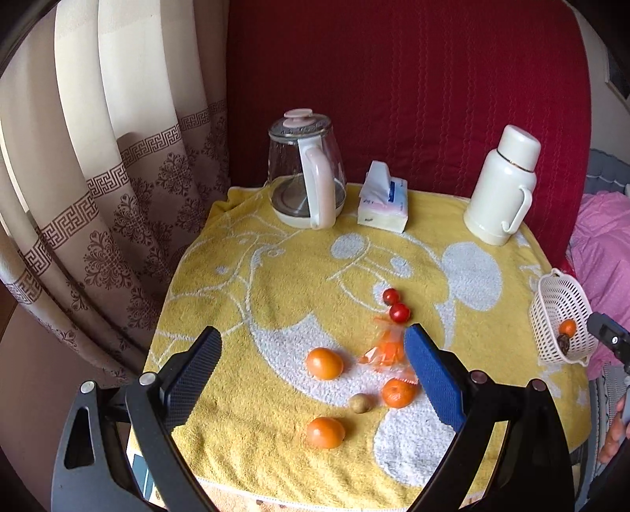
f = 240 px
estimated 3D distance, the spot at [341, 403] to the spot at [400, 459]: 10.7 cm
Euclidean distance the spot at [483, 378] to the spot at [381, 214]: 38.5 cm
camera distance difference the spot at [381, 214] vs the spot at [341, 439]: 21.8 cm
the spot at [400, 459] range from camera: 19.4 cm
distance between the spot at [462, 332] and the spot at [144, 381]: 37.3 cm
